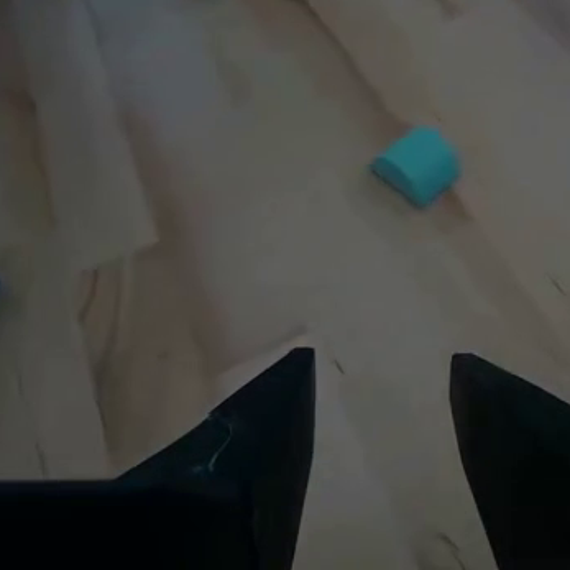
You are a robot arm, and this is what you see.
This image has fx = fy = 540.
The approach depth from the fingertips to the small light-blue block located at column 416, row 166 is about 16.1cm.
To center on the small light-blue block located at column 416, row 166, the arm must translate right.
Aligning the fingers with the small light-blue block located at column 416, row 166, as seen in the wrist camera, takes a vertical move of 1.7cm up.
